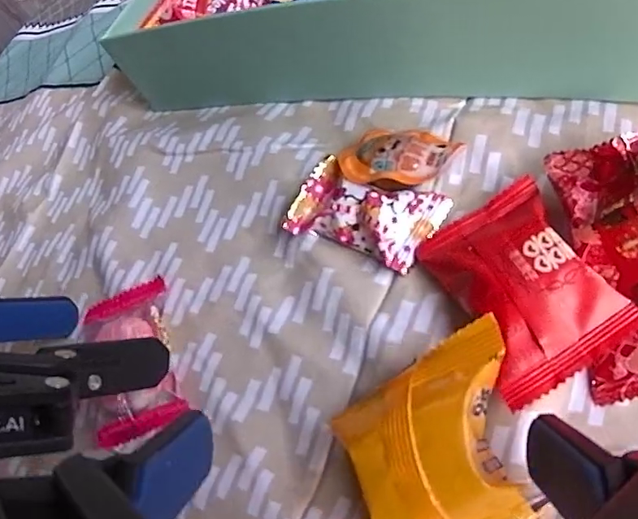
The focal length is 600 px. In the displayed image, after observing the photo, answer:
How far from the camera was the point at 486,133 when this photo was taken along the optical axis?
0.761 ft

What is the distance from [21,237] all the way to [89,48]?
0.560 ft

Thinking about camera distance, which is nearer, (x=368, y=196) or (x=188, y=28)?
(x=368, y=196)

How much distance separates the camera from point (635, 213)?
0.165 m

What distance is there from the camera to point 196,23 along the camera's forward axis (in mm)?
258

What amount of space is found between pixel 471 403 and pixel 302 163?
138 millimetres

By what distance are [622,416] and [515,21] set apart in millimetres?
142

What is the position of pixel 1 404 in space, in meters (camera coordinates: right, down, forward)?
(-0.088, 0.039, 0.147)

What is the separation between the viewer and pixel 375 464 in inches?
6.52

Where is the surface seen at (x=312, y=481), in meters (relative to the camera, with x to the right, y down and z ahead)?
(-0.003, 0.073, 0.191)

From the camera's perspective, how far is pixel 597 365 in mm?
171

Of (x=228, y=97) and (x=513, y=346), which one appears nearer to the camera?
(x=513, y=346)

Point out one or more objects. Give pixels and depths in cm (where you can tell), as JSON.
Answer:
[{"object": "pink snack", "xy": [132, 328]}, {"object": "flowered candy", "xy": [370, 220], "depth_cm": 22.0}, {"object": "red packet", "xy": [524, 285], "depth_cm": 17.7}, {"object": "yellow packet", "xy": [427, 464], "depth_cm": 15.4}, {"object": "orange jelly cup", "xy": [394, 155], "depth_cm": 22.5}]

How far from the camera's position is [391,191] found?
22.5 centimetres

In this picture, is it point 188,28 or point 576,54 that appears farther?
point 188,28

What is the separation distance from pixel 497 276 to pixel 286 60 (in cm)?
14.3

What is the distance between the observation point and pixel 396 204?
223 millimetres

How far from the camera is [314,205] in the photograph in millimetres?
238
